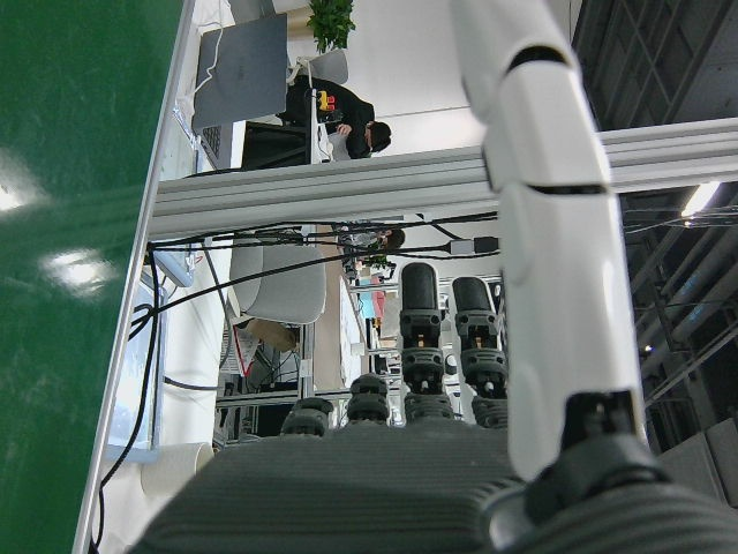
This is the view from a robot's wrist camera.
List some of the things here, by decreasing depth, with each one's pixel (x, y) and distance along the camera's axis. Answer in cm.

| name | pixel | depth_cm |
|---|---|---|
| gray laptop | [248, 81] | 122.7 |
| white paper roll | [175, 465] | 85.3 |
| aluminum profile beam | [660, 157] | 52.7 |

